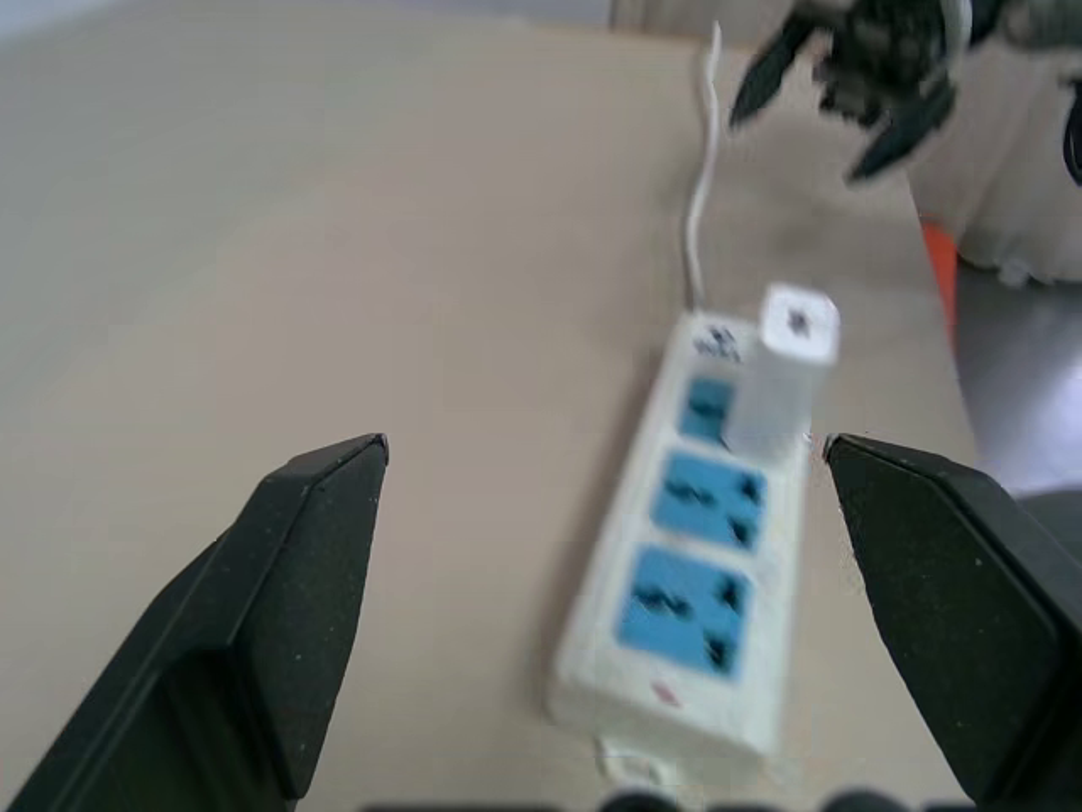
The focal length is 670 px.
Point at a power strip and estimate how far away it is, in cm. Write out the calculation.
Location: (673, 647)
Opposite edges: (605, 521), (796, 584)
Size in pixels = √((796 - 605)² + (584 - 521)²) = 201 px
Physical size ≈ 6.2 cm
Distance from the camera = focal length × physical size / size in pixels = 670 × 6.2 / 201 = 20.7 cm
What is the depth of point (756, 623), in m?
0.19
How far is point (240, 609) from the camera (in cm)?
6.0
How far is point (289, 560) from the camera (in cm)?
6.8
